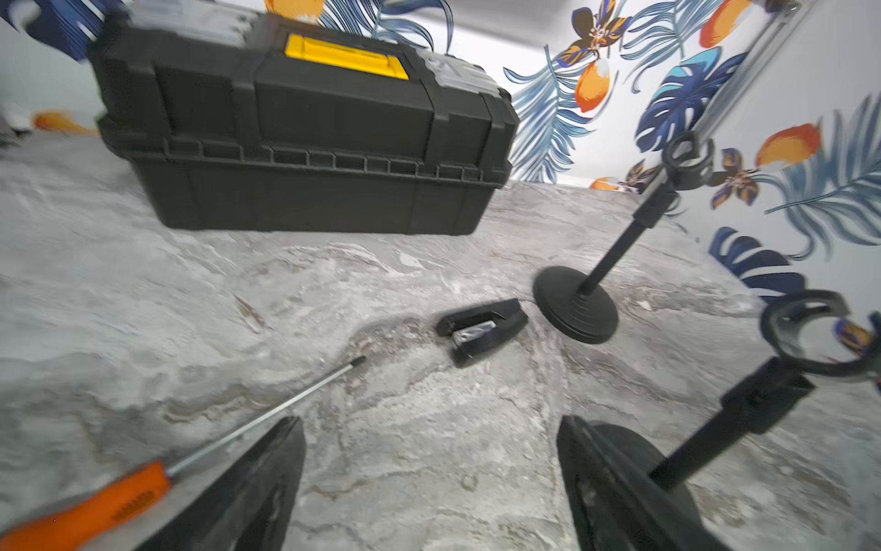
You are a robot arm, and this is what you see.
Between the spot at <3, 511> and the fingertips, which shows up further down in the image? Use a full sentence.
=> The spot at <3, 511> is further down in the image.
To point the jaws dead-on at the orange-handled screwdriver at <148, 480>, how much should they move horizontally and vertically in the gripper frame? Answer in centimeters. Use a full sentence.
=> The alignment correction needed for the orange-handled screwdriver at <148, 480> in the end effector's frame is 17.6cm left and 11.1cm down.
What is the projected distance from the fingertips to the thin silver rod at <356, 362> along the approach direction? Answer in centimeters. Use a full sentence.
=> The along-axis distance from the fingertips to the thin silver rod at <356, 362> works out to 15.3cm.
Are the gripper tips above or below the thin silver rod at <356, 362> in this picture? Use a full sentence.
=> In the picture, the gripper tips are below the thin silver rod at <356, 362>.
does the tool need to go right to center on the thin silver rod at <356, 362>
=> No
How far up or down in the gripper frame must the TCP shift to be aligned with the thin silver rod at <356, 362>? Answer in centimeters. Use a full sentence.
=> For the arm to point straight at the thin silver rod at <356, 362>, its up/down shift in the gripper frame is 12.0cm down.
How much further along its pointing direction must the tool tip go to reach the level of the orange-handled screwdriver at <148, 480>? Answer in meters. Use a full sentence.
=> Along where the gripper points, the separation between its tips and the orange-handled screwdriver at <148, 480> is 0.050m.
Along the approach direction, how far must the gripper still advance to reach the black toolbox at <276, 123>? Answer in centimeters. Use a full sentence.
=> Moving straight along its axis, the tool tip reaches the level of the black toolbox at <276, 123> after 22.9cm.
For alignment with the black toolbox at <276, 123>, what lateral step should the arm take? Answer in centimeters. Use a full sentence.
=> For the fingers to line up with the black toolbox at <276, 123>, the hand should shift 13.7cm left.
